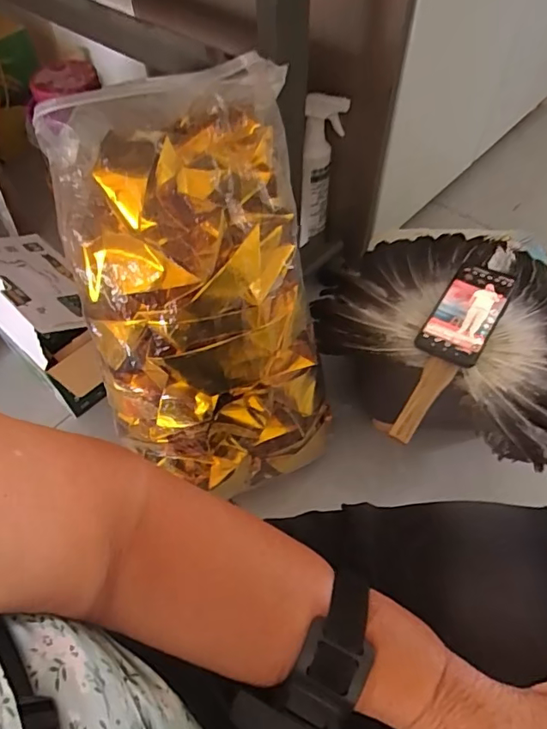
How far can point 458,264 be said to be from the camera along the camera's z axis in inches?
29.19

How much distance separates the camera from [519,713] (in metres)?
0.262

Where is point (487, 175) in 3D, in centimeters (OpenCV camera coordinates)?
(45.9, -41.1, 119.1)

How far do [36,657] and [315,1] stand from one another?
80.7 centimetres

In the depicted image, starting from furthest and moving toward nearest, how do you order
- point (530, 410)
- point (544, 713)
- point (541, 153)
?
point (541, 153) → point (530, 410) → point (544, 713)

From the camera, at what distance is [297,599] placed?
28.4cm

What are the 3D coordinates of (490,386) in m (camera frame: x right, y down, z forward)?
(0.251, 0.029, 0.635)

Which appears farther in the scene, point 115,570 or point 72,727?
point 115,570

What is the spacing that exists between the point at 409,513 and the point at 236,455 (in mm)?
318

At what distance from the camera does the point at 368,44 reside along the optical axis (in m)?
0.786

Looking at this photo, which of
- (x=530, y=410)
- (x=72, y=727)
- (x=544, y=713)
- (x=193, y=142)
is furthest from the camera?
(x=530, y=410)

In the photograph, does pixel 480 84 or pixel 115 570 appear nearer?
pixel 115 570

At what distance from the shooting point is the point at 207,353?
56.1 centimetres

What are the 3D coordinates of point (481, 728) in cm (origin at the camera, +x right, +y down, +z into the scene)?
(9.9, 17.8, 25.7)

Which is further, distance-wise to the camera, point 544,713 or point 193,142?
point 193,142

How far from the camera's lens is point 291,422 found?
726 millimetres

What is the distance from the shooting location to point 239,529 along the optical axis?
0.298 meters

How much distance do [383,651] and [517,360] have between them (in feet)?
1.523

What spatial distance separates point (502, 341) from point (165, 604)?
534mm

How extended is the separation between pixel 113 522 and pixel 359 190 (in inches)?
31.93

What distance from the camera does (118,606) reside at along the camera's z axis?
0.940 feet

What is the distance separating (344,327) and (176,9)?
68.1cm

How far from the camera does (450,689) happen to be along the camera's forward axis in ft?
0.888
